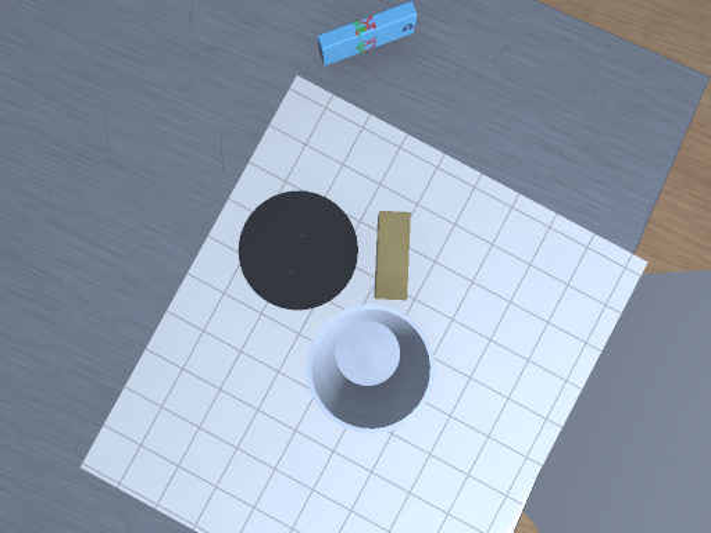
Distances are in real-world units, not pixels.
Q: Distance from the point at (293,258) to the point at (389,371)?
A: Approx. 11.0 cm
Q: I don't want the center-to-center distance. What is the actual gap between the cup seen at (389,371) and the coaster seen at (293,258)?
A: Approx. 2.0 cm
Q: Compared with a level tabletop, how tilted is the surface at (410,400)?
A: Approx. 82°
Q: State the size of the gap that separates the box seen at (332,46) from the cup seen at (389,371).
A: Approx. 18.9 cm
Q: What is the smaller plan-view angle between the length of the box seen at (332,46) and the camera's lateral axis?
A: Approx. 21°
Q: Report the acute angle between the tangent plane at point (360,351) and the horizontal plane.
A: Approx. 0°
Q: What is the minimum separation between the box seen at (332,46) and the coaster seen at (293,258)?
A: Approx. 9.8 cm
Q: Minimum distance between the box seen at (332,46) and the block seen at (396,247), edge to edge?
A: Approx. 12.3 cm
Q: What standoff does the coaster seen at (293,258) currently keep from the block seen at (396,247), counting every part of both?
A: Approx. 1.4 cm
